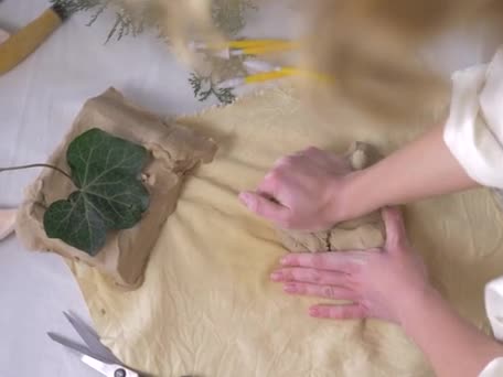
How far is the lump of clay at (154, 178) from me, looking through this camera? Give it in centimetres. No need to be exact. Leave out the unit.
113

From where this photo was taken, how far away is the green ivy leaf at (99, 191)? Give it in centimetres. No need to be exact. Leave out the unit.
110

Say whether the point at (218, 53) is located less than 60 centimetres from the camera that shot this. Yes or no?
no

What's the distance to the point at (282, 283) from the camera position? Give it in centimetres. No need to be exact. Leave out the unit.
113

How far does the camera sit from the point at (17, 50)? Give it in centimetres. No need to be exact. Leave out the unit.
127

